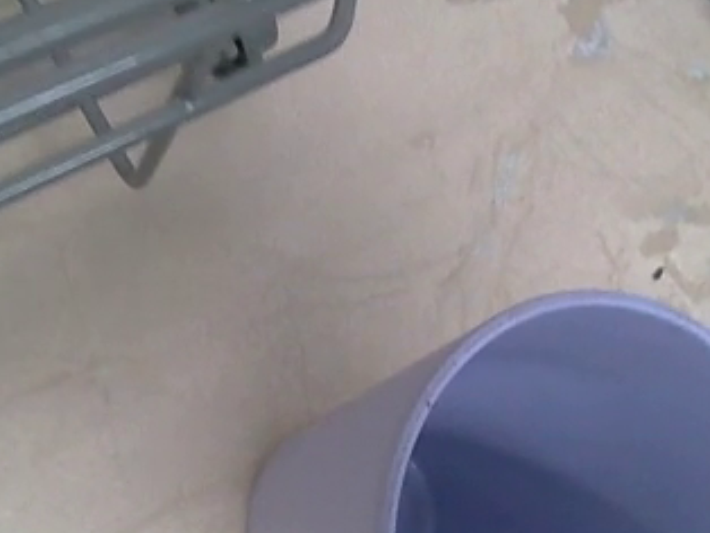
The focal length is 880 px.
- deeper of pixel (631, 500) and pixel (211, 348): pixel (211, 348)
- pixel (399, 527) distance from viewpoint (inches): 10.4
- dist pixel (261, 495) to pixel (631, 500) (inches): 3.8
